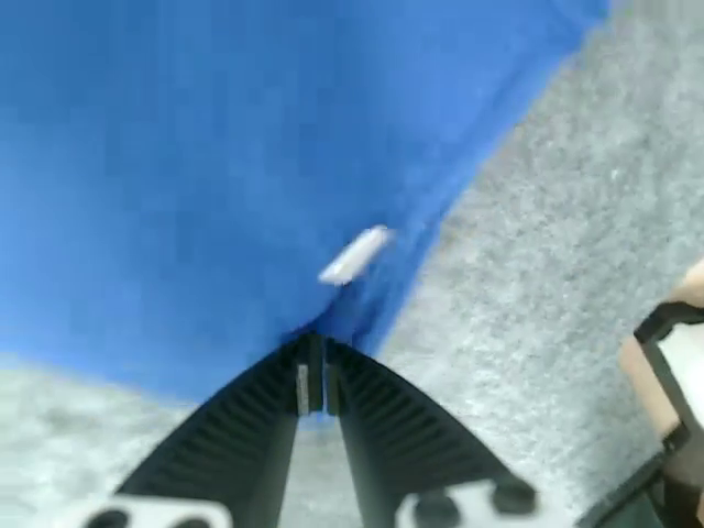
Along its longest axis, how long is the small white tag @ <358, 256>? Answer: About 2.3 centimeters.
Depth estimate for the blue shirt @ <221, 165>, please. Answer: About 12.8 centimeters.
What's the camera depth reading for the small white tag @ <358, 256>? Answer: About 13.6 centimeters.
